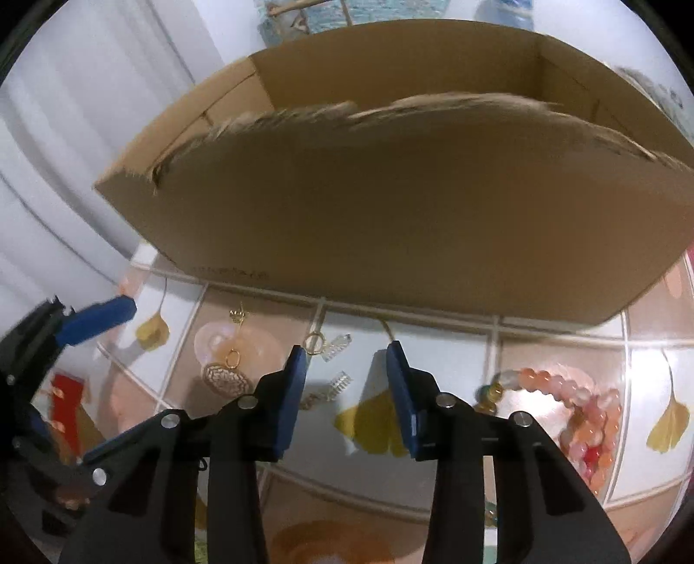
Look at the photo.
ok so the spot at pixel (283, 103) and the spot at pixel (333, 393), which one is further away from the camera in this shot
Answer in a sentence.
=> That would be the spot at pixel (283, 103).
From the camera, how far is the spot at pixel (374, 451)? Answer in a sentence.
=> It's roughly 0.109 meters from the lens.
How far is the spot at pixel (434, 316) from the spot at pixel (333, 393)? Tell me briefly.
=> About 0.066 meters, straight-line.
How far from the camera would you say the spot at pixel (205, 240) is? Tell me briefly.
=> 0.122 meters, roughly.
Which one is more in the foreground, the spot at pixel (405, 328) or the spot at pixel (386, 425)? Tell me briefly.
=> The spot at pixel (386, 425), I think.
Determine the distance from the spot at pixel (386, 425) to the spot at pixel (283, 103). Answer in a sentence.
=> I get 0.317 meters.
distance from camera to the spot at pixel (434, 316)? Tell me briefly.
=> Depth: 0.134 meters.
